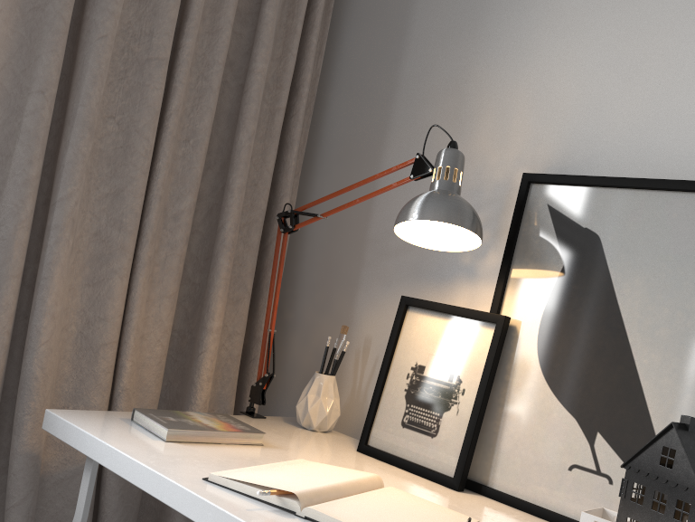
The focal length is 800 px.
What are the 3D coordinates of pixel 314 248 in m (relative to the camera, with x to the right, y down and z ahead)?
(-0.08, -0.03, 2.03)

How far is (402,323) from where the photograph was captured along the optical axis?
5.48 ft

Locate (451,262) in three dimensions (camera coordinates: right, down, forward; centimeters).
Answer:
(22, 0, 172)

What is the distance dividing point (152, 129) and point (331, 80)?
57 centimetres

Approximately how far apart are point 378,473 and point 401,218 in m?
0.47

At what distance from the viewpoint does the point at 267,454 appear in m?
1.45

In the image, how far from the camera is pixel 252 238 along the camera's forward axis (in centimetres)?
194

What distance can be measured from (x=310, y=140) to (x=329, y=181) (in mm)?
146

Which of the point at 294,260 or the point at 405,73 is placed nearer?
the point at 405,73

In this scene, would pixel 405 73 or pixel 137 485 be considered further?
pixel 405 73

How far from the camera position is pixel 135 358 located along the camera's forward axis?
1.72 metres

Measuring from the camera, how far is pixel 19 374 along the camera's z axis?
161 centimetres

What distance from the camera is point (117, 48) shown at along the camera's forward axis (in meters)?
1.68

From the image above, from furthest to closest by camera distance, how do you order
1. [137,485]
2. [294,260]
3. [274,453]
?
1. [294,260]
2. [274,453]
3. [137,485]

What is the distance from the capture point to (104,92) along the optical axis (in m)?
1.66

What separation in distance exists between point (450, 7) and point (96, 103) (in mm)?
821

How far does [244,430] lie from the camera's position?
1.50m

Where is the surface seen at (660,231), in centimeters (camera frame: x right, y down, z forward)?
(53, -5, 137)

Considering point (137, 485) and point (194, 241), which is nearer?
point (137, 485)

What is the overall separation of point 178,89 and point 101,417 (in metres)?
0.72

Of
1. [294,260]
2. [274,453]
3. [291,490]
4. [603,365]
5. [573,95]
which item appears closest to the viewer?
[291,490]

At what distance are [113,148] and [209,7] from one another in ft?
1.36

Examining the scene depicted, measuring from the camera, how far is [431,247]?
1.57 m
